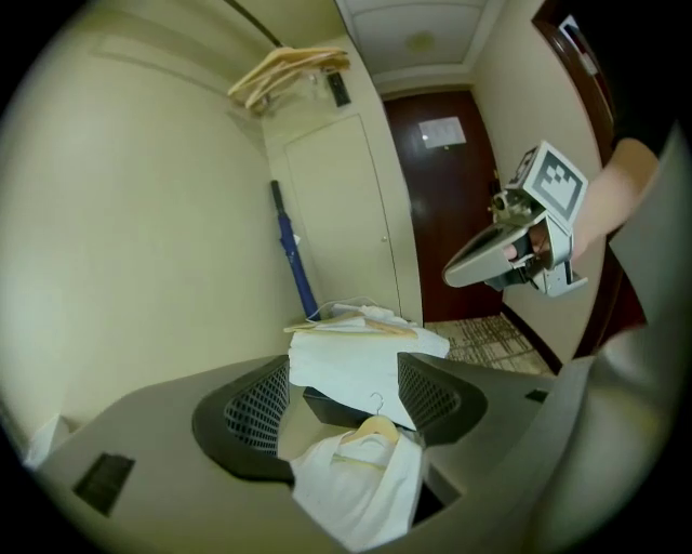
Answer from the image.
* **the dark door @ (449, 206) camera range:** 107.1 cm
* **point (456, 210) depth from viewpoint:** 106.4 cm
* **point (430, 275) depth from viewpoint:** 127.4 cm
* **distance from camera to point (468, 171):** 94.4 cm
